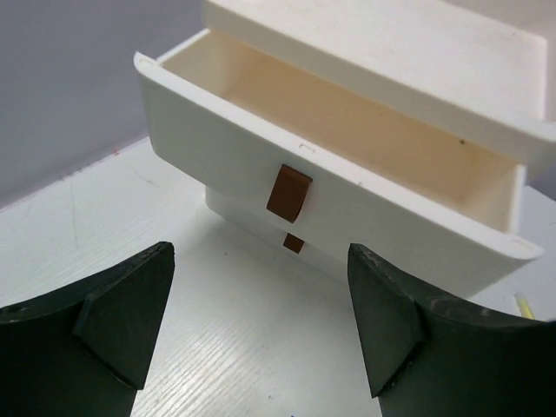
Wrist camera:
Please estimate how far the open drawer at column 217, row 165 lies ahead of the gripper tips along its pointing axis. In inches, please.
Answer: 3.7 inches
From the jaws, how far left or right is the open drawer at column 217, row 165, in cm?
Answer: 3.3 centimetres left
